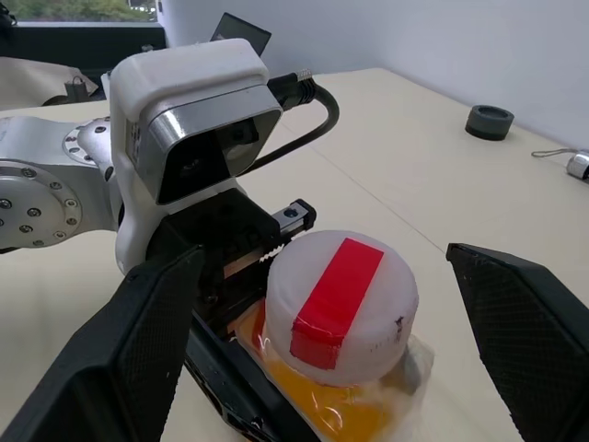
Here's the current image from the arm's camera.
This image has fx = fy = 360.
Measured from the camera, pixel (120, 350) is 2.3 inches away.
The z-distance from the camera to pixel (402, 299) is 3.9 inches.
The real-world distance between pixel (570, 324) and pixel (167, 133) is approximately 4.0 inches.
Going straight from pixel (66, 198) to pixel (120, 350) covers 6.5 inches.
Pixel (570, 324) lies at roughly 2.4 inches from the camera.
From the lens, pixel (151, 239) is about 6.1 inches away.
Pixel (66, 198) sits 7.5 inches from the camera.
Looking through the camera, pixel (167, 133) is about 4.0 inches away.
